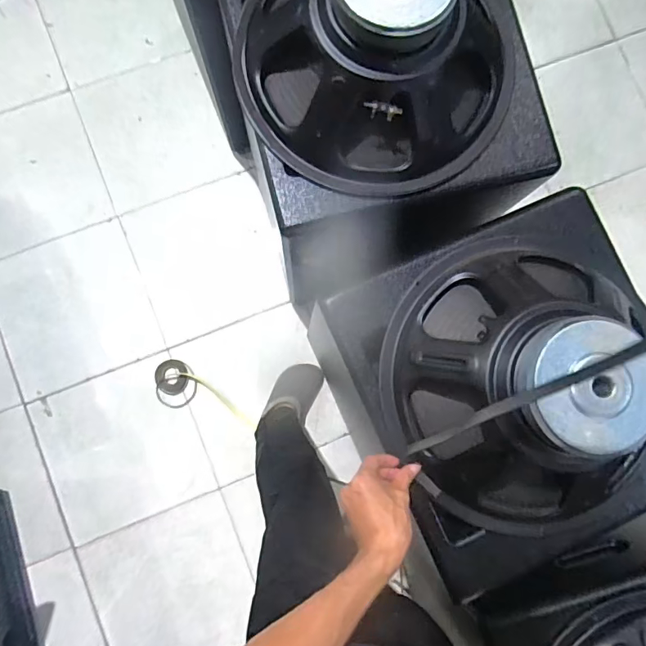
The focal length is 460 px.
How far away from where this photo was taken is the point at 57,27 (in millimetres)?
1275

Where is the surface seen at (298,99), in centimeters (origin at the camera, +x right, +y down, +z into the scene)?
(-3.1, -28.7, 59.5)

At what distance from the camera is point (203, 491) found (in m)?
1.218

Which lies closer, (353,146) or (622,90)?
(353,146)

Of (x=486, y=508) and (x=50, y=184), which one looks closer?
(x=486, y=508)

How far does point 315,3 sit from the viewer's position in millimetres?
523

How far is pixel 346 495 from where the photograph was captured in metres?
0.514

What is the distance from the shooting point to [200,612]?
3.926ft

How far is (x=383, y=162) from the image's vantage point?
0.599m

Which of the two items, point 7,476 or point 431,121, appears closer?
point 431,121

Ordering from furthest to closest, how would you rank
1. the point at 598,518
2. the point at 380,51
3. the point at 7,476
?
1. the point at 7,476
2. the point at 598,518
3. the point at 380,51

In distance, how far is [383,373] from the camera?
1.898ft

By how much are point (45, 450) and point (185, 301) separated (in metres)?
0.522

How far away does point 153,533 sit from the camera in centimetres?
120.2

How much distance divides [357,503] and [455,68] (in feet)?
1.750

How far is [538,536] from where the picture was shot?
0.565 m

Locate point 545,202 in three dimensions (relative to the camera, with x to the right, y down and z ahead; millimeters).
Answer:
(304, -165, 632)

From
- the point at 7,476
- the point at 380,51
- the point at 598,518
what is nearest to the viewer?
the point at 380,51

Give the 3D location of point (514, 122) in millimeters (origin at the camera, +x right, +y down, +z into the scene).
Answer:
(254, -266, 615)

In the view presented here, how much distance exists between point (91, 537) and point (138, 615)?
0.782 feet

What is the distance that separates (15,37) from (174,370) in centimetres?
101.8

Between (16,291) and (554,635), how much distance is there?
1.367 m

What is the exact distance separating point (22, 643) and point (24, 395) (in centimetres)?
58.2
